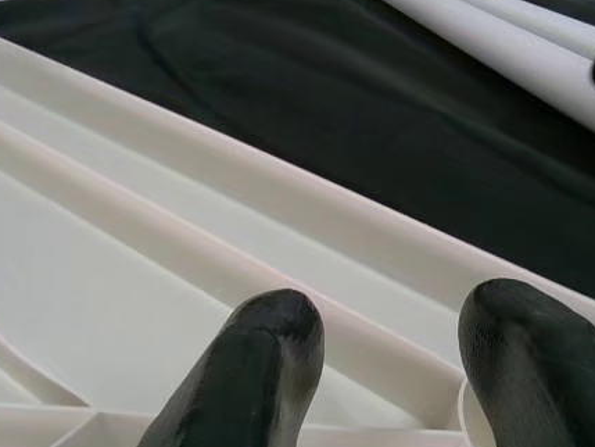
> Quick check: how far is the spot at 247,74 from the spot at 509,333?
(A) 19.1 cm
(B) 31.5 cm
B
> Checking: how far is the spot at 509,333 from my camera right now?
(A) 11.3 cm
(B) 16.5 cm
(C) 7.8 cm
C
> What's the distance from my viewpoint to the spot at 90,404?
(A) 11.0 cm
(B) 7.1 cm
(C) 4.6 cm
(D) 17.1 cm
D
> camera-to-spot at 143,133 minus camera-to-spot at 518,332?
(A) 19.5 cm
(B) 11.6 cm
A
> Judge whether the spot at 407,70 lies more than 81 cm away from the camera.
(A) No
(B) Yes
A
